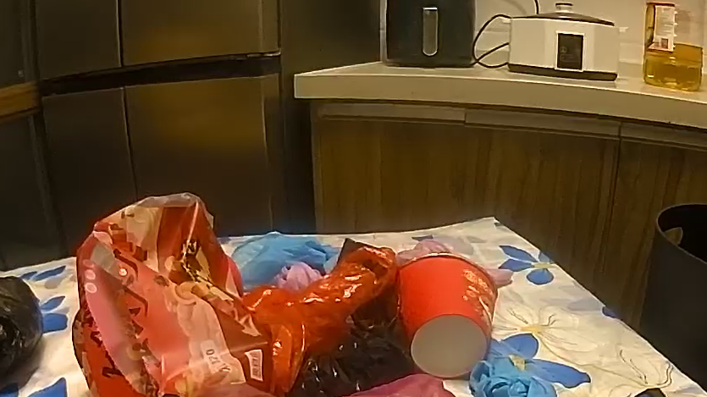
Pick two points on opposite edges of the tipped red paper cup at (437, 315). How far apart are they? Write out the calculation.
True size ~ 6.4 cm
Edge pixels: (399, 315), (493, 315)
Size in the image = 493 - 399 = 94 px
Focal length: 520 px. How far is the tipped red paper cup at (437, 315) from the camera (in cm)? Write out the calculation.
Depth = focal length * true size / size in the image = 520 * 6.4 / 94 = 35.4 cm
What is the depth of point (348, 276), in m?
0.363
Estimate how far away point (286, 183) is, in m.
1.050
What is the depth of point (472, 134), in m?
0.978
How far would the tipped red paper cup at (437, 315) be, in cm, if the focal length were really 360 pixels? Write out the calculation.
Depth = focal length * true size / size in the image = 360 * 6.4 / 94 = 24.5 cm
